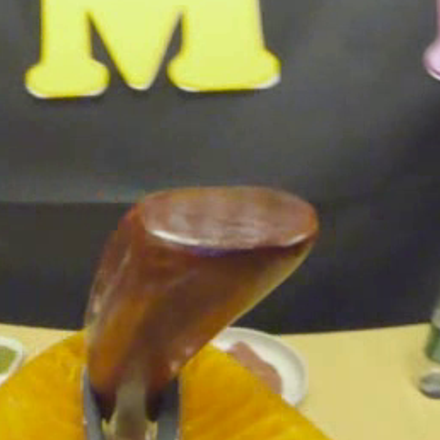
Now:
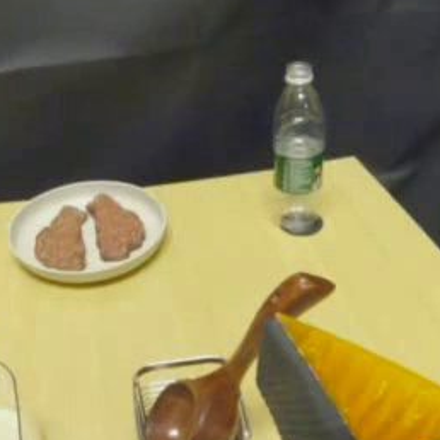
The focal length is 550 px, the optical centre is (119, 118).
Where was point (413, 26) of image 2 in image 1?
out of view
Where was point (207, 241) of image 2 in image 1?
[341, 395]
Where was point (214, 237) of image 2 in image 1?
[348, 392]
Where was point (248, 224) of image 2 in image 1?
[385, 382]
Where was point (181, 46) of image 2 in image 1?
[344, 192]
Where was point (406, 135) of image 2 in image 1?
out of view
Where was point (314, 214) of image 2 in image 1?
out of view
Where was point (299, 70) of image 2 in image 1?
out of view
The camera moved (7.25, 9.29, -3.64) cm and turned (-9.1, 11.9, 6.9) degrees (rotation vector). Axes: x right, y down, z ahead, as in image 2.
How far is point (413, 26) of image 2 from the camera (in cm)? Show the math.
Match in image 1: out of view, so can't triangulate
Depth ~ 84.6 cm
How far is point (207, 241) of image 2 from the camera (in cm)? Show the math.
Match in image 1: (341, 395)
Lens distortion: too large to triangulate
Depth ~ 64.3 cm
